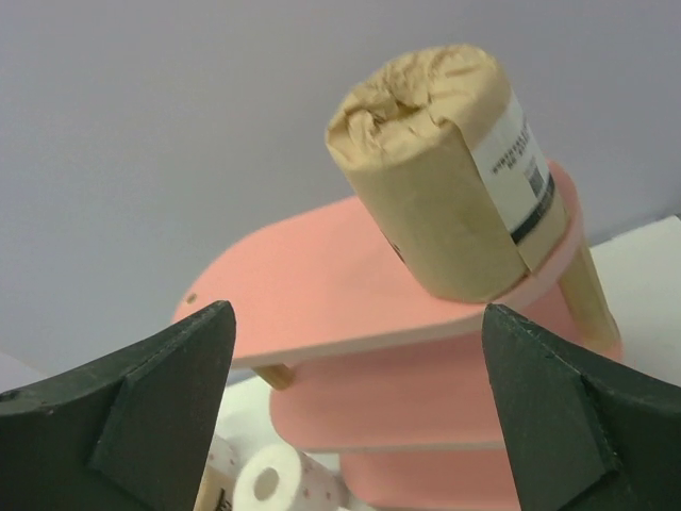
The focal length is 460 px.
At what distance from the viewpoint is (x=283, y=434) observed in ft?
1.705

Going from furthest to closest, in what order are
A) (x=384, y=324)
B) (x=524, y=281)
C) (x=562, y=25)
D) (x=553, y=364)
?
(x=562, y=25) > (x=384, y=324) > (x=524, y=281) > (x=553, y=364)

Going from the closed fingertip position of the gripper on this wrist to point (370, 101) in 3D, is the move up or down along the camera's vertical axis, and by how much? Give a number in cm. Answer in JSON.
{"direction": "up", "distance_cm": 10.7}

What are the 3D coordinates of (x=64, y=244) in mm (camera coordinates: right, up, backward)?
(-423, 17, -730)

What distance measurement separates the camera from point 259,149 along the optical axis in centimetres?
61.8

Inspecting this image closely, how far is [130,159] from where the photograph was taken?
2.066 feet

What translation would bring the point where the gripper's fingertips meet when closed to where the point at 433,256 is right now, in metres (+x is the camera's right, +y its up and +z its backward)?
(0.048, 0.018, -0.114)

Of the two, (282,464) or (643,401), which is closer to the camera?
(643,401)

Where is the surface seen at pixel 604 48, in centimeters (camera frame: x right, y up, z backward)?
(31.5, 24.6, -52.7)

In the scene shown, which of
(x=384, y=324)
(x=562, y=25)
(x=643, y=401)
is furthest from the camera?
(x=562, y=25)

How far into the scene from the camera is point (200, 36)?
0.529 meters

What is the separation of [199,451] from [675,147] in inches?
28.33

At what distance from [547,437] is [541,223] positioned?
186 mm

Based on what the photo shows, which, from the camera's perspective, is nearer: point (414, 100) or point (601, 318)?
point (414, 100)

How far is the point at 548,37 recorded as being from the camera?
52.1 centimetres

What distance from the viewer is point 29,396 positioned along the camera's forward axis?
0.076m

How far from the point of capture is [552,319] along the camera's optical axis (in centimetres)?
43.3

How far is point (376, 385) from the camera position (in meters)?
0.498

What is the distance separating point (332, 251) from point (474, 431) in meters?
0.202

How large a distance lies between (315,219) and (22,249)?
534mm

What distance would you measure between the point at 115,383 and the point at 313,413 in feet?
1.515

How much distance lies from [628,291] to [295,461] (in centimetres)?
50.7

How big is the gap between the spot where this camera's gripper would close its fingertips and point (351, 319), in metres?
0.185

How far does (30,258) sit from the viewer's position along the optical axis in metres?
0.750

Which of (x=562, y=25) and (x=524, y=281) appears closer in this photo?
(x=524, y=281)

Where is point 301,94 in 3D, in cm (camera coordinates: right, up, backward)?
(-4.7, 19.8, -57.0)

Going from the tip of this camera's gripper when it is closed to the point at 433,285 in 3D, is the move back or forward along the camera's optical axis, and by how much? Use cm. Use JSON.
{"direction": "forward", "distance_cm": 13.8}
